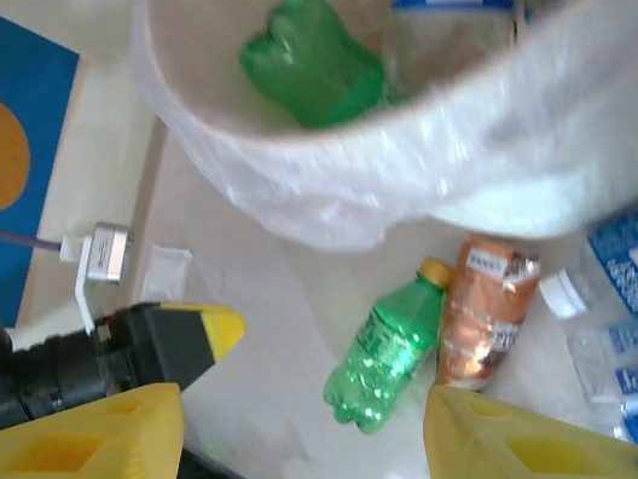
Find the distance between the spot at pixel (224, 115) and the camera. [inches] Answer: That's 7 in.
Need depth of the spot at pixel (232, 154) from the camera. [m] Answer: 0.18 m or so.
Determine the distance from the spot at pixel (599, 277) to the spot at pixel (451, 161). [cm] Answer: Best guess: 22 cm.
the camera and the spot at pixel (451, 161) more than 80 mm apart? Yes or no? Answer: yes
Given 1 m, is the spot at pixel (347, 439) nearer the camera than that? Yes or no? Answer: yes
